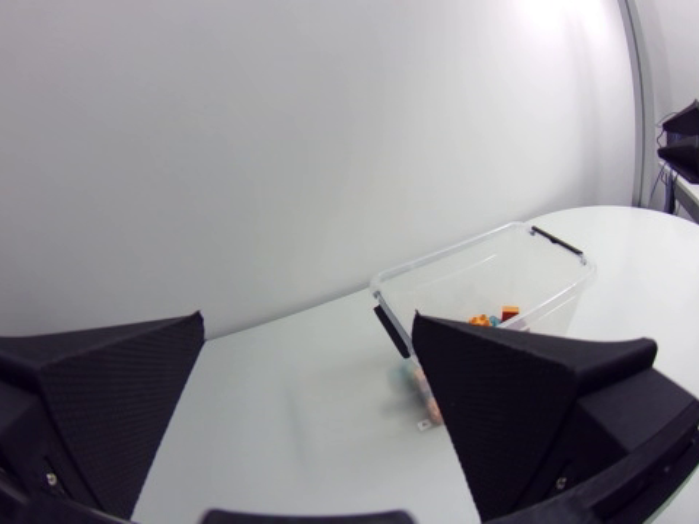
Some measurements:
camera-to-container seen at (466, 252) distance:
19.1 inches.
camera-to-point (28, 283) distance:
19.1 inches.
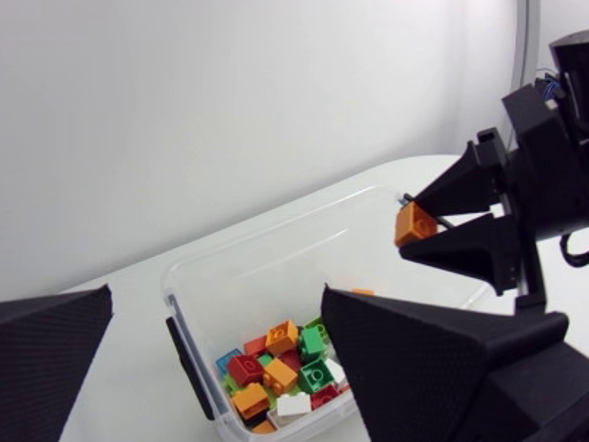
camera-to-point (232, 18) distance:
17.0 inches.
camera-to-container seen at (178, 285) distance:
11.0 inches.
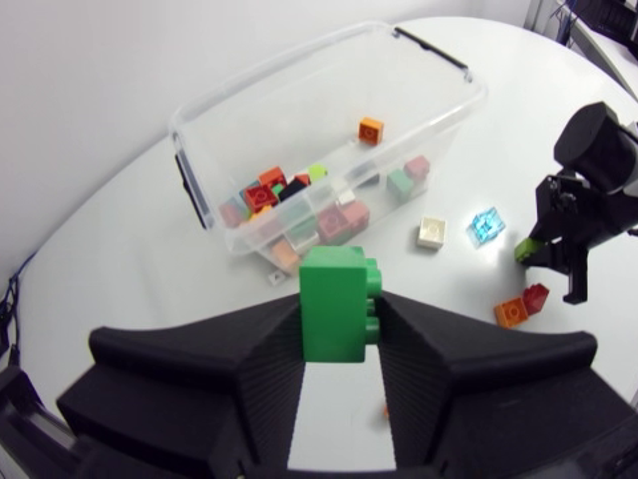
camera-to-bright green plastic brick seen at (335, 282) distance:
3.7 inches.
camera-to-container seen at (460, 109) distance:
8.6 inches.
